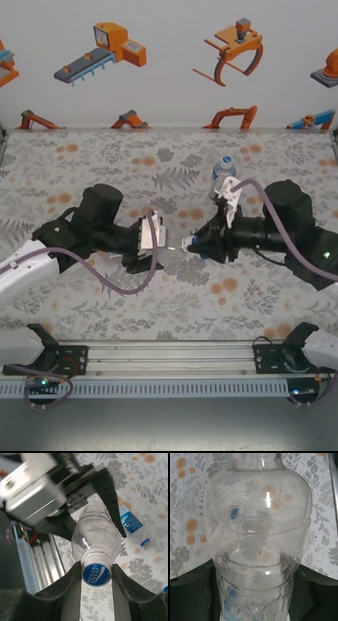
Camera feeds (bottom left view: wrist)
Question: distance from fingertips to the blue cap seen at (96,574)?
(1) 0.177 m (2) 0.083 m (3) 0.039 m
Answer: 3

